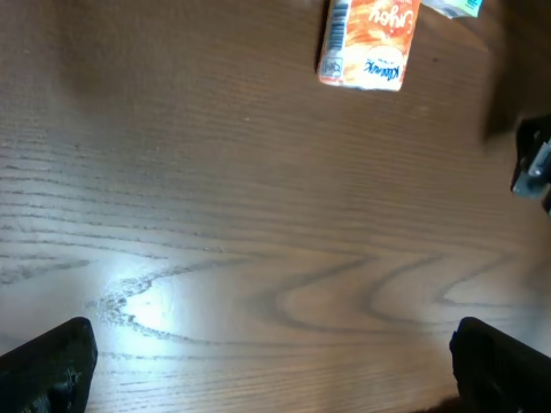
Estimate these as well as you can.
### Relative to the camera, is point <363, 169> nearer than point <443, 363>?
Yep

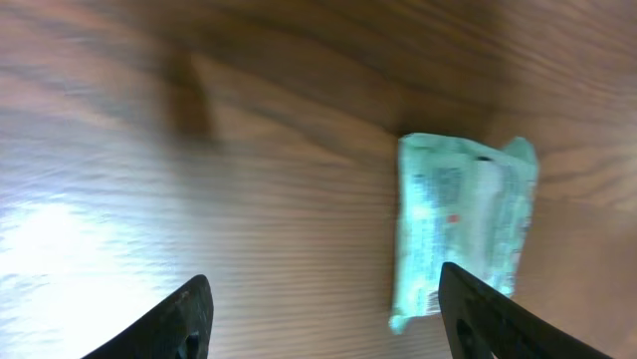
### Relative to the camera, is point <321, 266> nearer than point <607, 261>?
Yep

